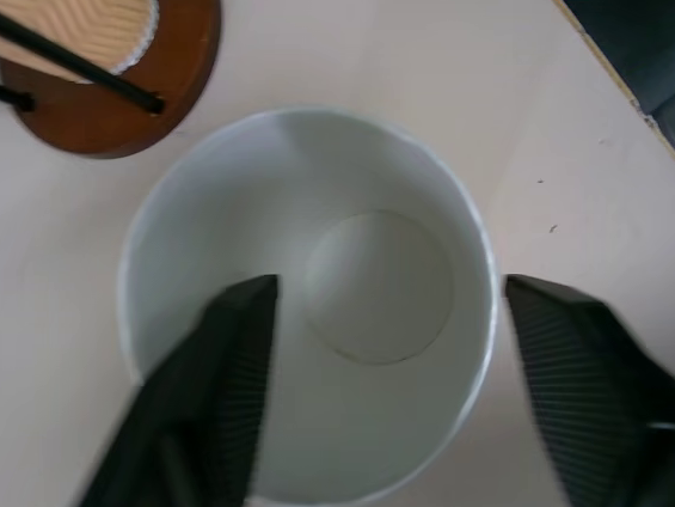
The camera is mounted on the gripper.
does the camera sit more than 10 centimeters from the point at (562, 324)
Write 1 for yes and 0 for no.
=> 0
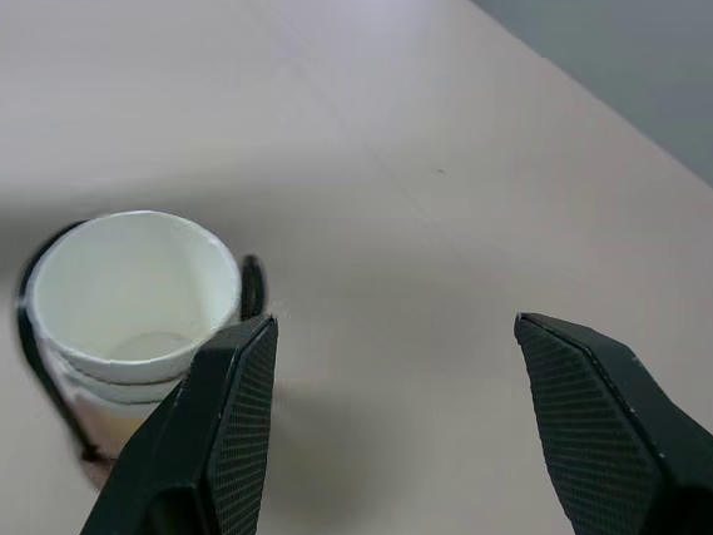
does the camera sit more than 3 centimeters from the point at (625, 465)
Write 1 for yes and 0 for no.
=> 1
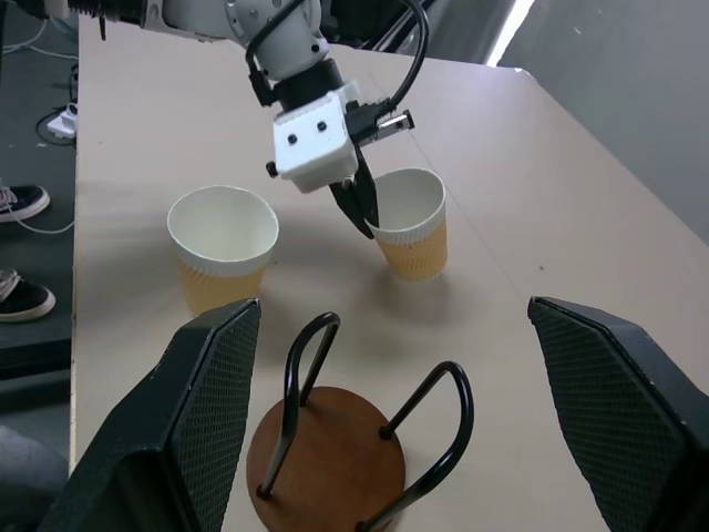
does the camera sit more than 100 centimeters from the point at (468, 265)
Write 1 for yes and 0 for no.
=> 0
